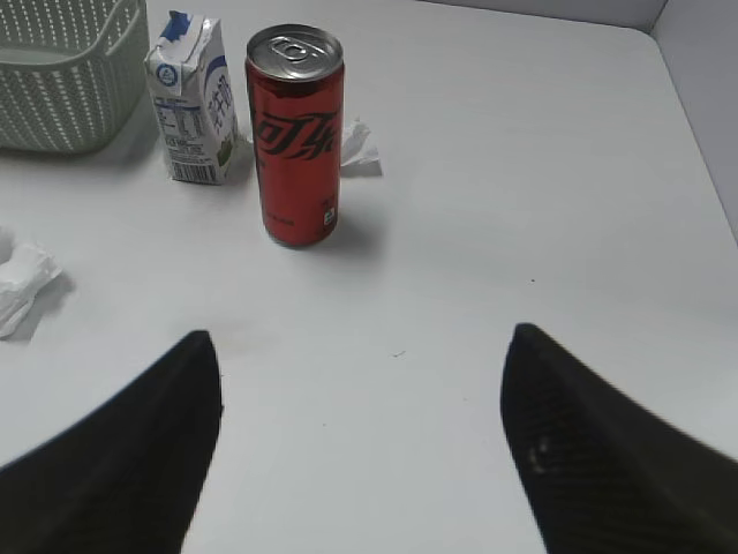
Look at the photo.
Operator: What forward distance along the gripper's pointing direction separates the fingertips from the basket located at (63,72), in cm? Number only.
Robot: 29.0
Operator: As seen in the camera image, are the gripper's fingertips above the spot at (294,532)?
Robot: yes
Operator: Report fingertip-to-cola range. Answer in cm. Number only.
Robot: 23.1
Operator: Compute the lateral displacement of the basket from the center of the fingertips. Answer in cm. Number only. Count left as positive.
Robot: 18.9
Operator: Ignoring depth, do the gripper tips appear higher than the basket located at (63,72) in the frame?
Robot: no
